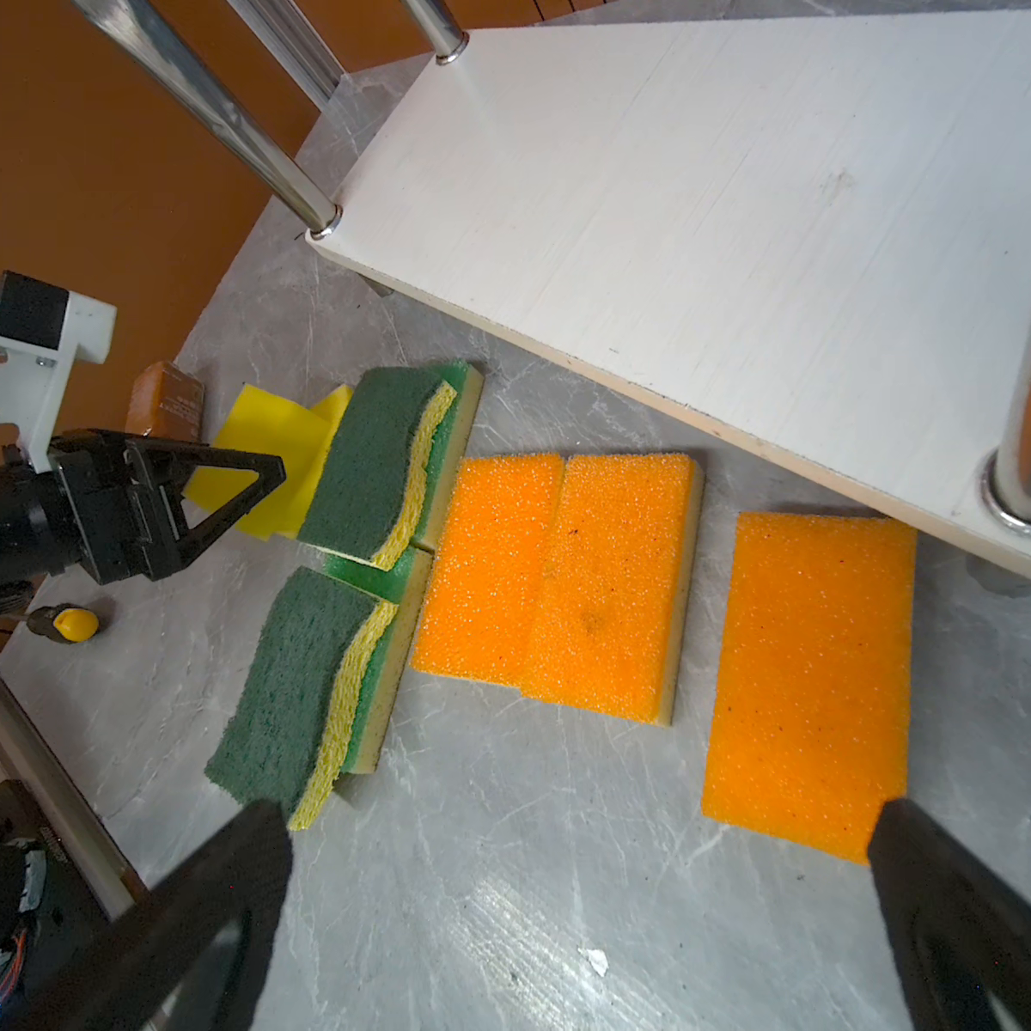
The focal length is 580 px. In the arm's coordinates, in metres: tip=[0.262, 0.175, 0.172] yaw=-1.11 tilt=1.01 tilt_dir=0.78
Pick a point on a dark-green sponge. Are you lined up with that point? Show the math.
Dark-green sponge: at (259, 764)
Spot straight below the gripper: (755, 816)
Gap right in the image ≈ -0.239 m
Gap up in the image ≈ 0.023 m
Image right, in the arm's axes = (cos(yaw), sin(yaw)) = (cos(-1.11), sin(-1.11)) = (0.445, -0.896)
Image up, in the arm's axes = (-sin(yaw), cos(yaw)) = (0.896, 0.445)
Move = gap right × image right + gap up × image up = -0.239 × (0.445, -0.896) + 0.023 × (0.896, 0.445) = (-0.086, 0.224) m
New position = tip + move = (0.262, 0.175) + (-0.086, 0.224) = (0.176, 0.399) m
Length of the move = √((-0.086)² + 0.224²) = 0.240 m
Lined up (within 0.02 m)? 0.240 ≥ 0.02, so no
